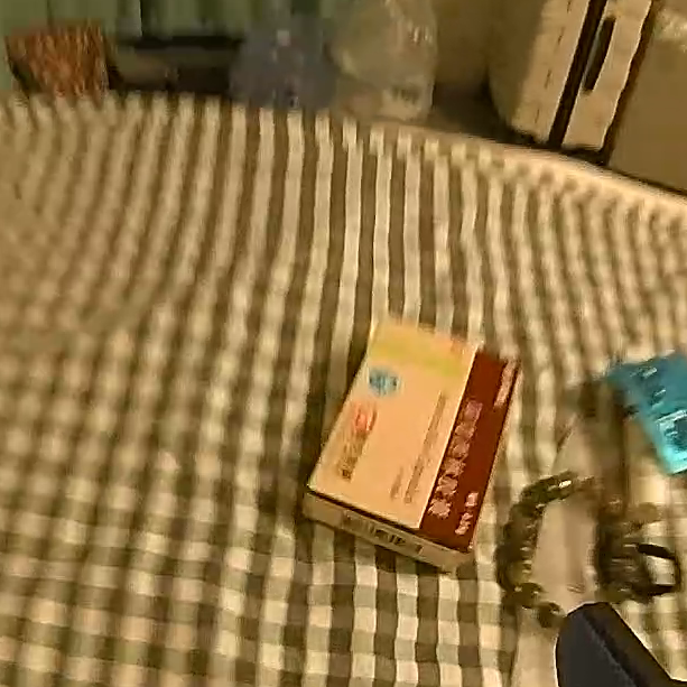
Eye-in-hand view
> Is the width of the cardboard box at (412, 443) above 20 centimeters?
No.
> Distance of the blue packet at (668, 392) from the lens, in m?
Roughly 0.326 meters.
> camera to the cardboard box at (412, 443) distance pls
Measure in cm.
Roughly 29.4 centimeters.
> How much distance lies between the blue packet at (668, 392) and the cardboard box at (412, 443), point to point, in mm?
Roughly 156 millimeters.
